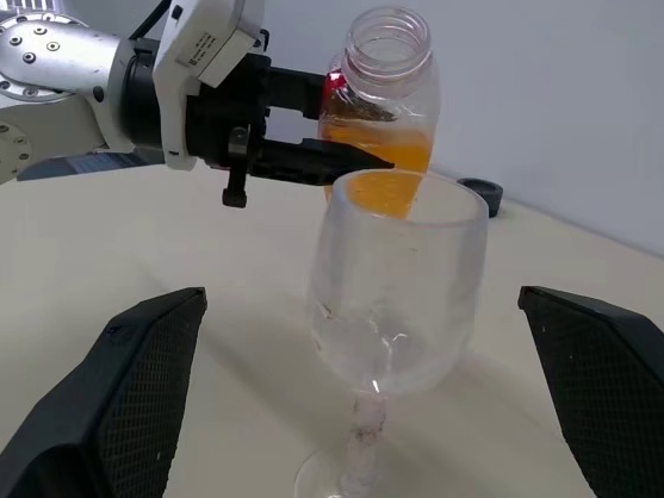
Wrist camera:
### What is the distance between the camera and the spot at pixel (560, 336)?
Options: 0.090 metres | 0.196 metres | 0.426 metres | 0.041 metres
0.090 metres

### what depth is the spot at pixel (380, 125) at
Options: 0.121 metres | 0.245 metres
0.245 metres

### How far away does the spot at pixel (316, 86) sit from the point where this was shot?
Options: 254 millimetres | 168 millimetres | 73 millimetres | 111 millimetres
254 millimetres

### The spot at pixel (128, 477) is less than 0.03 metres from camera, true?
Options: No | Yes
No

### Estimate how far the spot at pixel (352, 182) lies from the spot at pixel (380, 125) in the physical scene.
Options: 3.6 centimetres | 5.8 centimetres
5.8 centimetres

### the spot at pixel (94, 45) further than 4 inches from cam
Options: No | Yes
Yes

